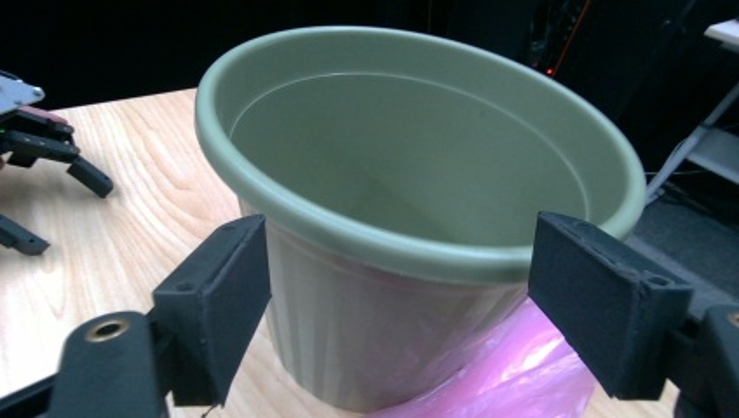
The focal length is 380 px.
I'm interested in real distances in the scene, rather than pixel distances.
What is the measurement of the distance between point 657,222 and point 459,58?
1749 mm

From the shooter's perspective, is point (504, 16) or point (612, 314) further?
point (504, 16)

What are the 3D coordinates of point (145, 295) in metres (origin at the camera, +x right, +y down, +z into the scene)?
(-0.181, 0.069, 0.307)

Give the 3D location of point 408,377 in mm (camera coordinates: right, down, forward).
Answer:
(22, 91, 206)

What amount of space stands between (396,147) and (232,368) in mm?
244

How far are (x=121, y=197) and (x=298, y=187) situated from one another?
0.218 meters

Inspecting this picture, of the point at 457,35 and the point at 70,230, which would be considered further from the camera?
the point at 457,35

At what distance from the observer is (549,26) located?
1.691 metres

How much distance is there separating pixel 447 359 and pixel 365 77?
20.0cm

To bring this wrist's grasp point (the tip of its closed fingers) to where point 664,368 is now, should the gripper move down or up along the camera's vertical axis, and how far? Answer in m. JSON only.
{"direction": "down", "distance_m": 0.020}

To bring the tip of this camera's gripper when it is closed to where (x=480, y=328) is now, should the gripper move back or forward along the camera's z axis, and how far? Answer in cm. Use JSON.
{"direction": "forward", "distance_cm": 5.8}

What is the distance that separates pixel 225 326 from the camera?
7.2cm

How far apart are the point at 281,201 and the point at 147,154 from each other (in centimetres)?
38.9

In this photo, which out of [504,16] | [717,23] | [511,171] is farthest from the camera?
[504,16]

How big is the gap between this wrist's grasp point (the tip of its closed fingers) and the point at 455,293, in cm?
4.3

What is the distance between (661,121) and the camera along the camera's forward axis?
1.525m

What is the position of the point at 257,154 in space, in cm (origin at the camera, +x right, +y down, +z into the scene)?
(-7.0, -3.5, 23.8)

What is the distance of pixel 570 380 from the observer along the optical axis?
29.2 cm

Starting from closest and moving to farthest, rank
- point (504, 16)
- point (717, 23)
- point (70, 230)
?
point (70, 230), point (717, 23), point (504, 16)

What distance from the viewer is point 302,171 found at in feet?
0.940

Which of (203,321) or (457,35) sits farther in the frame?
(457,35)

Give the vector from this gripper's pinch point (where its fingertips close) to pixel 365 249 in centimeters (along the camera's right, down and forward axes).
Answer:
(-1.0, 0.4, 0.9)

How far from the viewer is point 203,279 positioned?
0.068 m

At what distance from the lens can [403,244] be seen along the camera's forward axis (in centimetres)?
12.0

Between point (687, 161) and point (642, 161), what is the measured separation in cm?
15.8

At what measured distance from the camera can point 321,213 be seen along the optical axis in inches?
4.88

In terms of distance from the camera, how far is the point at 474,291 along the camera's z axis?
13.9 cm
